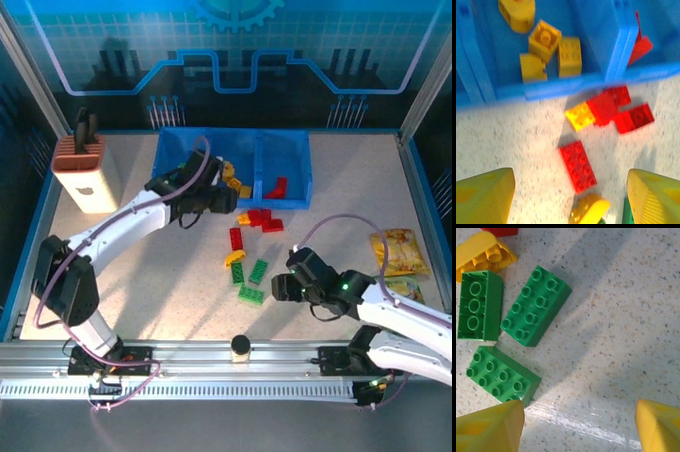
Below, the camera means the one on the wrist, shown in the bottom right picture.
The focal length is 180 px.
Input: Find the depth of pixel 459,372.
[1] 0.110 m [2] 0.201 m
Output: 2
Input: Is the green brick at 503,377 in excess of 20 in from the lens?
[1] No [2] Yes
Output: 1
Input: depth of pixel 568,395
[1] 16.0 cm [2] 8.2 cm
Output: 1
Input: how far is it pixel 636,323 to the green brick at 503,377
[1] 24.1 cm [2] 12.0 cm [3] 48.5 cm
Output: 2
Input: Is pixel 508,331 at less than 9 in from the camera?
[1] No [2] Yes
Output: 2
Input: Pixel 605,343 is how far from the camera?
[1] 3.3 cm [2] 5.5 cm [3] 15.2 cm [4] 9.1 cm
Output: 3
